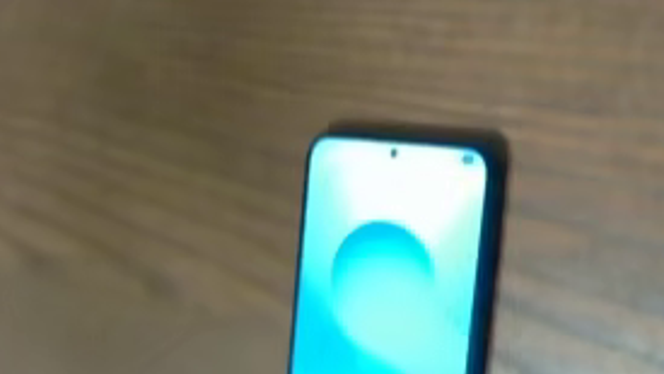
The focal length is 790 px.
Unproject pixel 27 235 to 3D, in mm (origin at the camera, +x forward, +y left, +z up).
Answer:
(394, 142, -24)

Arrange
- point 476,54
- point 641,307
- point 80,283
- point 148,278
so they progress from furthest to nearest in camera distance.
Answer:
1. point 80,283
2. point 148,278
3. point 476,54
4. point 641,307

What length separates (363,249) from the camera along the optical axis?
271 mm

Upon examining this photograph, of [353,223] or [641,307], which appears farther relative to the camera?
[353,223]

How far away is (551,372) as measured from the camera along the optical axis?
0.238 m

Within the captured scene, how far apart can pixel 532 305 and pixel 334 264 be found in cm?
7.3

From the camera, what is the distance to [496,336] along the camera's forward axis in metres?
0.249

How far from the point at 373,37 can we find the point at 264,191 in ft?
0.241

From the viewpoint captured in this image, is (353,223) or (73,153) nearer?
(353,223)

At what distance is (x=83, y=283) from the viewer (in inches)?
14.56

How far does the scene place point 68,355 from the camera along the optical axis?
375 mm

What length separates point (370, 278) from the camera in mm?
268

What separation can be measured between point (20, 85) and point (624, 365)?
0.310m

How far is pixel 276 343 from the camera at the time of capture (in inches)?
11.96

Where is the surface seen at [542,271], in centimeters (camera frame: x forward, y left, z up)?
(24.1, -6.7, -2.7)

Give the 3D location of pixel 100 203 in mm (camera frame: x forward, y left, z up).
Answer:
(364, 101, -8)

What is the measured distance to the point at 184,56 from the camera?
33.5 centimetres

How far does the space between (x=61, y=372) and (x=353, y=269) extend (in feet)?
0.585

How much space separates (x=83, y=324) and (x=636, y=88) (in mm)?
265

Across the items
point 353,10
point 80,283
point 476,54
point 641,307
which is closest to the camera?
point 641,307

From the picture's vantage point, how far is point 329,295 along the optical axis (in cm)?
27.9

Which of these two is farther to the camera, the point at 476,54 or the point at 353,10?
the point at 353,10

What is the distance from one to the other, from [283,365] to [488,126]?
12.2 cm
